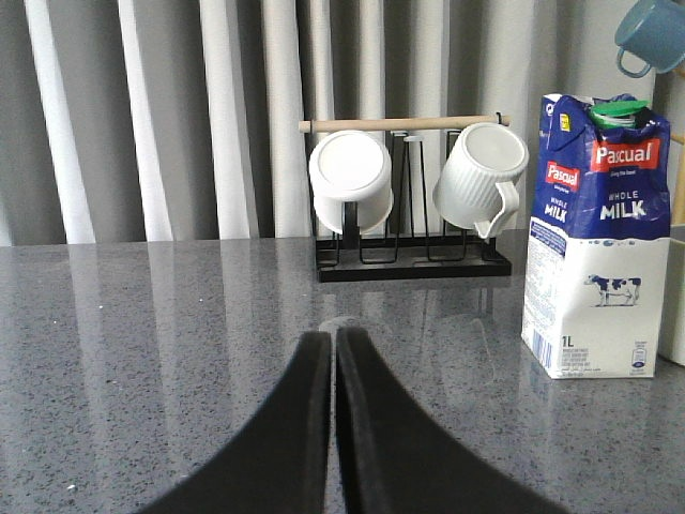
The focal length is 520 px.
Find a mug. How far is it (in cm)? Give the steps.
Pixel: (474, 193)
Edge pixels: (462, 227), (508, 129)
Span in the image = sqrt((508 - 462)^2 + (227 - 129)^2) = 108 px
Physical span ≈ 11.5 cm
Depth = focal length * physical span / span in the image = 520 * 11.5 / 108 = 55.4 cm
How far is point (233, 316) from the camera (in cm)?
50.2
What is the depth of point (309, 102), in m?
0.730
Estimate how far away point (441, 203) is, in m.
0.596
